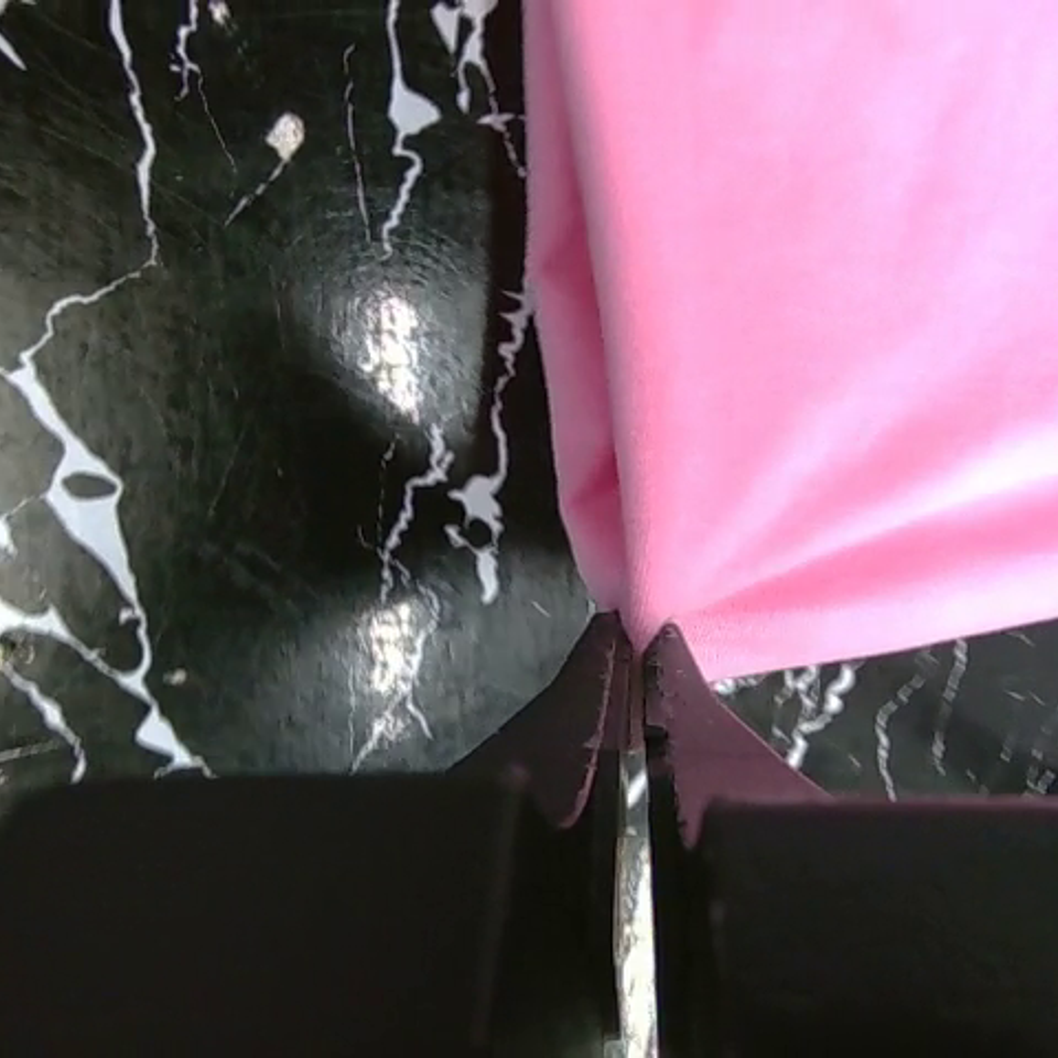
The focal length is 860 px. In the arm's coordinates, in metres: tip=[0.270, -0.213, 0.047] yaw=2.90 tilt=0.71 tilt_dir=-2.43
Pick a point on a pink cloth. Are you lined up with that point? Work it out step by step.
Pink cloth: pixel (944, 307)
Where the gripper would land if lowered straight down: (557, 575)
Error right in the image ≈ 0.072 m
Error up in the image ≈ 0.057 m
Image right, in the arm's axes = (cos(yaw), sin(yaw)) = (cos(2.90), sin(2.90)) = (-0.971, 0.239)
Image up, in the arm's axes = (-sin(yaw), cos(yaw)) = (-0.239, -0.971)
Move = error right × image right + error up × image up = 0.072 × (-0.971, 0.239) + 0.057 × (-0.239, -0.971) = (-0.084, -0.038) m
Goal = tip + move = (0.270, -0.213) + (-0.084, -0.038) = (0.186, -0.251) m
Length of the move = √((-0.084)² + (-0.038)²) = 0.092 m
Lined up (within 0.02 m)? 0.092 ≥ 0.02, so no
